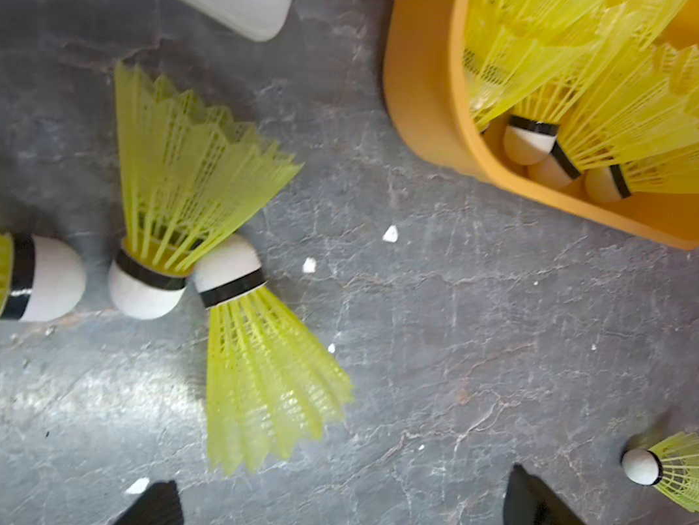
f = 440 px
Prompt: Is a small leftward camera yaw a good way to centre the yellow shuttlecock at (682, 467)?
Response: No.

Prompt: Which side of the image centre is crowded by the yellow shuttlecock, right or left?
Response: Right.

